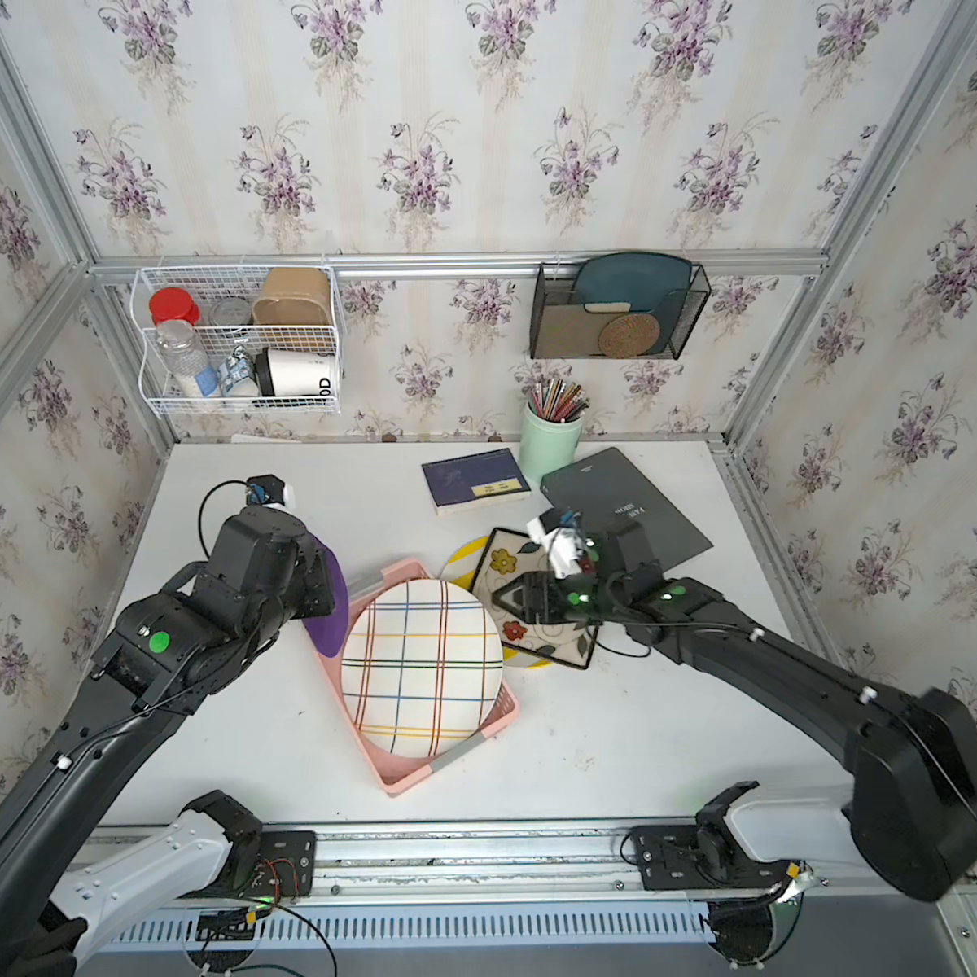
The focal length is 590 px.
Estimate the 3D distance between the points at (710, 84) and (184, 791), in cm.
111.7
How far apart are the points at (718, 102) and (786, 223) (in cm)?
23.2
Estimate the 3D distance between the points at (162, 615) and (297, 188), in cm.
72.0
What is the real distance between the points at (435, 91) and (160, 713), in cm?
83.3
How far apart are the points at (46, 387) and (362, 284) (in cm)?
51.9
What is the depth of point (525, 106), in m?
0.824
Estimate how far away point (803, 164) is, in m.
0.878
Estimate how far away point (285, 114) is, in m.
0.831
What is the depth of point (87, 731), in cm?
40.5
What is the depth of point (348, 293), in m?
1.039
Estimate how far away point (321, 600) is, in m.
0.591
